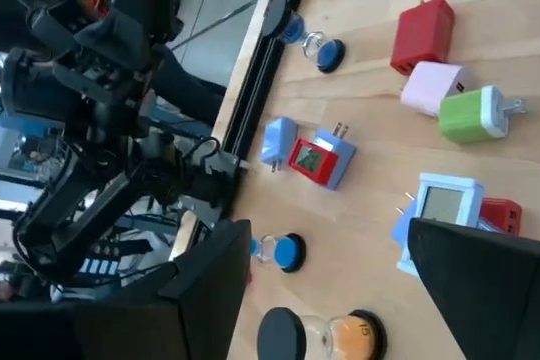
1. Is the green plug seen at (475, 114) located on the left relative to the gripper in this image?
no
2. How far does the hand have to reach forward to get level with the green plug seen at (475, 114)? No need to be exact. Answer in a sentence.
To be level with the green plug seen at (475, 114), the gripper must still advance 13 cm.
